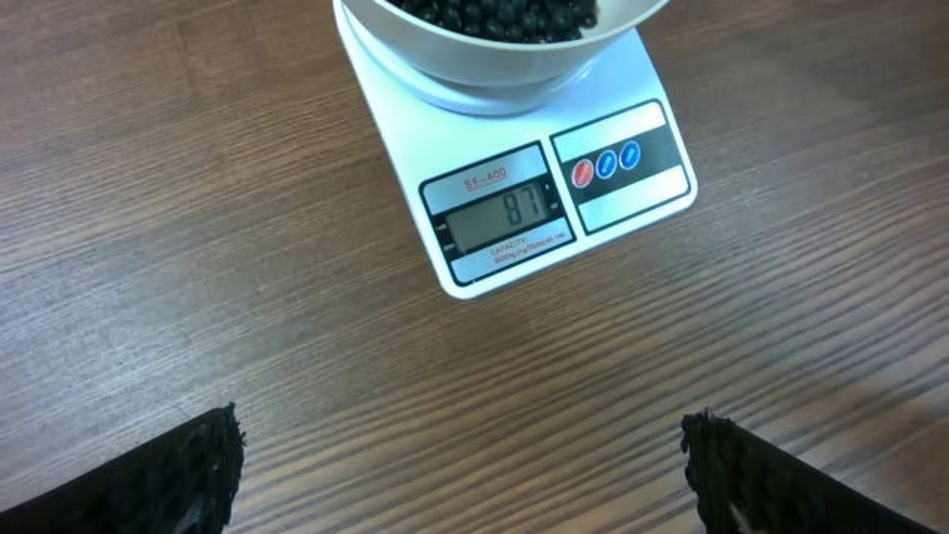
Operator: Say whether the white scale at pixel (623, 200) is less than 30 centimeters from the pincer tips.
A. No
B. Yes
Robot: B. Yes
